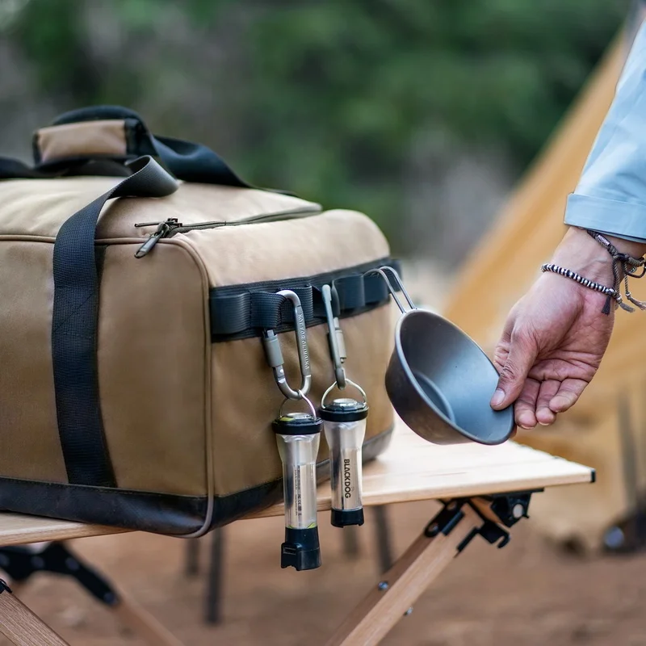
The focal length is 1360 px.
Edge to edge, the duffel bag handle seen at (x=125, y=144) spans 44 millimeters.
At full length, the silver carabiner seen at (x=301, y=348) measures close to 79 millimeters.
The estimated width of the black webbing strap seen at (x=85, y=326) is 31 millimeters.
